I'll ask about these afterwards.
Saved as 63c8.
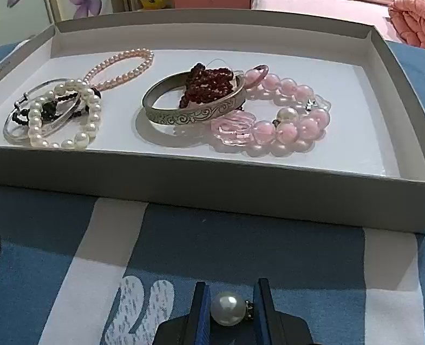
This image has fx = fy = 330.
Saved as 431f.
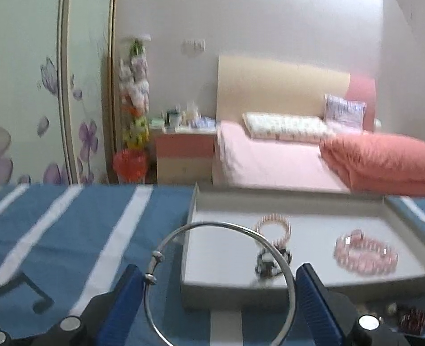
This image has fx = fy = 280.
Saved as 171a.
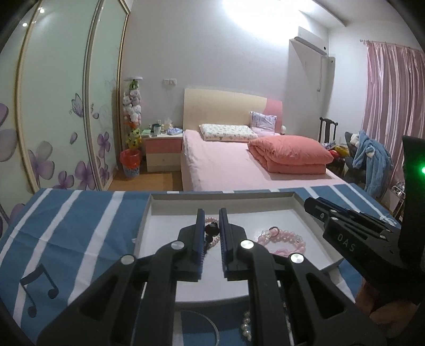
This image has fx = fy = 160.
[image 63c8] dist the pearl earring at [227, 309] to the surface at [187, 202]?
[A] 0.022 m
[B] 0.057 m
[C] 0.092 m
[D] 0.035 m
B
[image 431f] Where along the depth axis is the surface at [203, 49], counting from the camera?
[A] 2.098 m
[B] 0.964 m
A
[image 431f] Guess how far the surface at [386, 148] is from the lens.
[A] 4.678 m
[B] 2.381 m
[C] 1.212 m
C
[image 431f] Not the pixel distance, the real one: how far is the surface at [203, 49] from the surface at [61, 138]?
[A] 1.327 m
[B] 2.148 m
A
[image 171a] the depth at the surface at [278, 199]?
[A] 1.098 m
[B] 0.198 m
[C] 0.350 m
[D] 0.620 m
C
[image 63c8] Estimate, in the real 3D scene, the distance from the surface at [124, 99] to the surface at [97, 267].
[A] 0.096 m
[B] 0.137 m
B
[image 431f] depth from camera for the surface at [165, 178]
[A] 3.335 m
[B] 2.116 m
B
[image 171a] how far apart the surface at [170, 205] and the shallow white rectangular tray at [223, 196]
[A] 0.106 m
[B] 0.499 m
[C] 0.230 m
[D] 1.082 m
A
